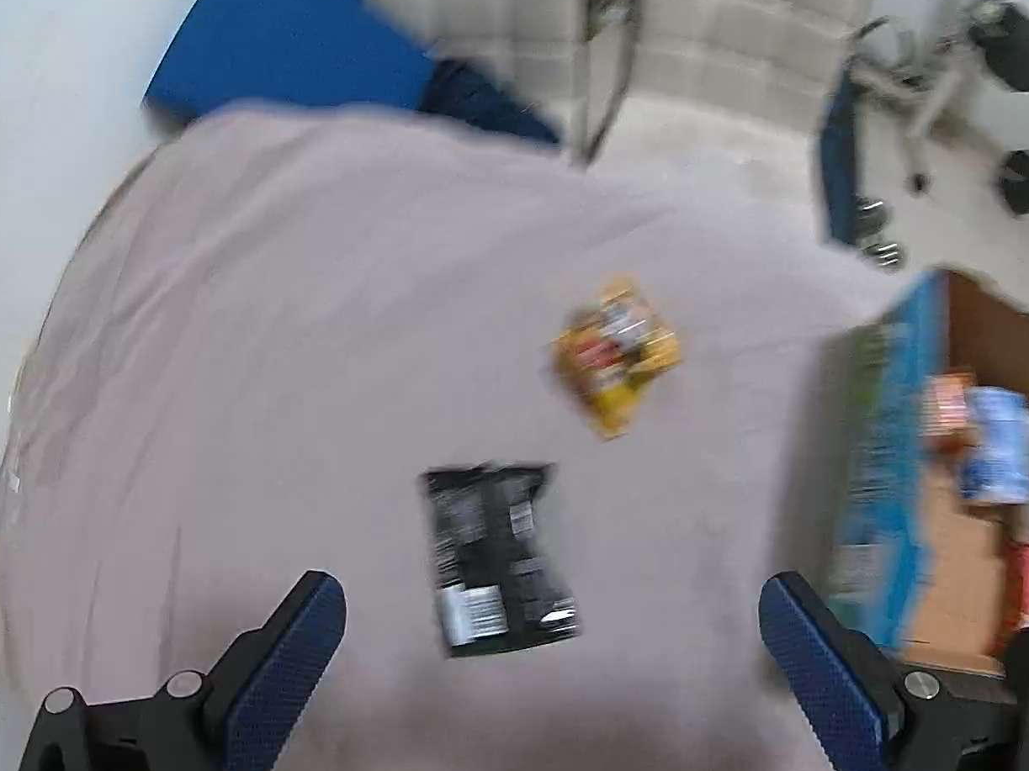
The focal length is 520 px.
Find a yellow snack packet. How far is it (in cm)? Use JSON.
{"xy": [617, 354], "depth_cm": 32.3}
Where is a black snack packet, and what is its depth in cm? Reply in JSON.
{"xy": [500, 556], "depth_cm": 31.5}
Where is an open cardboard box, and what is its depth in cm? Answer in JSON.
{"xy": [878, 467], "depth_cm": 28.0}
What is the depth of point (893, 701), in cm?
6.0
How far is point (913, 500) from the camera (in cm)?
23.0
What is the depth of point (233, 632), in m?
0.304
